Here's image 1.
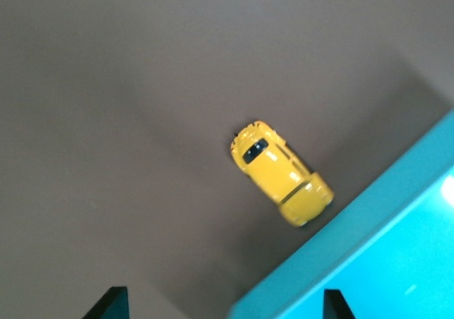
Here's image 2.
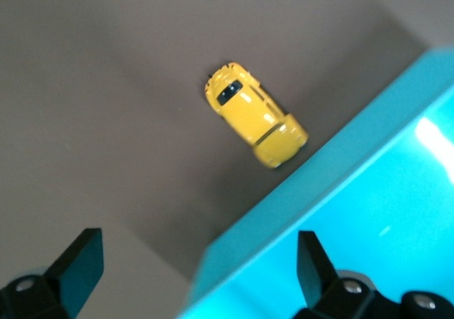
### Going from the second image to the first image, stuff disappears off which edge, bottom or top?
Bottom.

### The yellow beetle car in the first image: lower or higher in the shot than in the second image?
Lower.

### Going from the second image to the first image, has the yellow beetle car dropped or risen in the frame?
Dropped.

